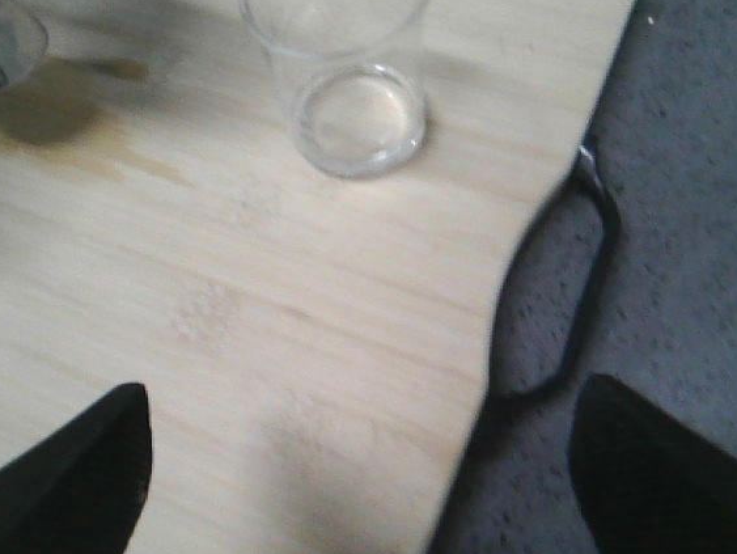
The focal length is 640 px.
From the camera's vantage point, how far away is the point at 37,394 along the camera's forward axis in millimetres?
185

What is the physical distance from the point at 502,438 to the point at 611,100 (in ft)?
0.424

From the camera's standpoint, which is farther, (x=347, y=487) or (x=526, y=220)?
(x=526, y=220)

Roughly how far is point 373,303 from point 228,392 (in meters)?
0.048

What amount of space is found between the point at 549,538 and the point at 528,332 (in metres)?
0.057

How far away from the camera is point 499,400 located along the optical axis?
0.179m

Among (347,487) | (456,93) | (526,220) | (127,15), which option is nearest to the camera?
(347,487)

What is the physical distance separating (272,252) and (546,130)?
9.7 centimetres

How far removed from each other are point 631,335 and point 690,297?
0.075 ft

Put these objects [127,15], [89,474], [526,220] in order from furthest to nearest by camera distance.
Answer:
[127,15]
[526,220]
[89,474]

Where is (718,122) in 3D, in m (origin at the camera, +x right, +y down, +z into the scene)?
(0.122, -0.054, 0.224)

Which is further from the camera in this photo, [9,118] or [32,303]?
[9,118]

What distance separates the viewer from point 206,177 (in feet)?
0.689

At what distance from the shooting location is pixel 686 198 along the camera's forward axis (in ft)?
0.698

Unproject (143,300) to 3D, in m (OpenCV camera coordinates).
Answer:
(-0.067, 0.007, 0.193)

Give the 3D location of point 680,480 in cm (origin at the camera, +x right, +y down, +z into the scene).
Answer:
(4.0, 2.6, 8.5)

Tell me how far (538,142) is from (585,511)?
0.125 metres

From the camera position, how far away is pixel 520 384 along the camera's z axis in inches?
7.46

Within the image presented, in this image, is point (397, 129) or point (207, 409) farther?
point (397, 129)

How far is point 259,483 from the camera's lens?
169 mm

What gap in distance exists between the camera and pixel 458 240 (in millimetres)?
193

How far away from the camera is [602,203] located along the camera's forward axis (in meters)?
0.204

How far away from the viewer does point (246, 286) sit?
19.2 centimetres
